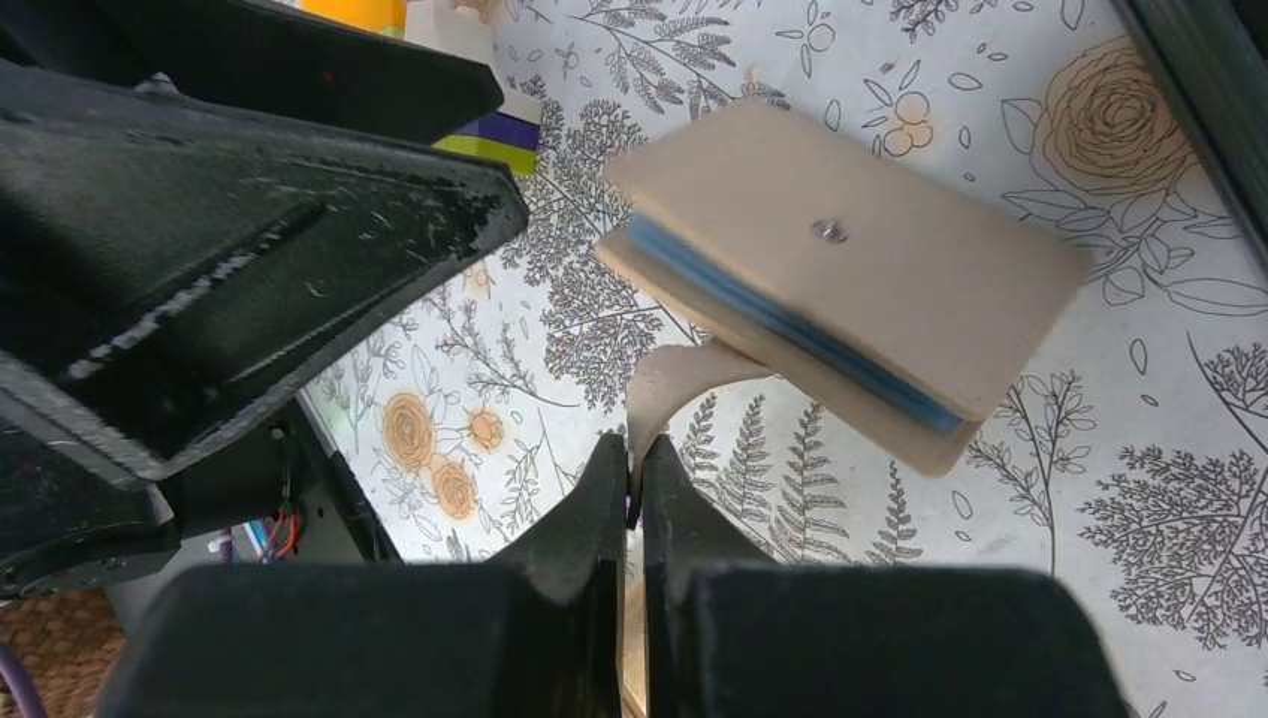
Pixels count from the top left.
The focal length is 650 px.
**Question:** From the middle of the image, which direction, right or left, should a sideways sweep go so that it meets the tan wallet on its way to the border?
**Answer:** right

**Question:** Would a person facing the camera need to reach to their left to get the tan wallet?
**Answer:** yes

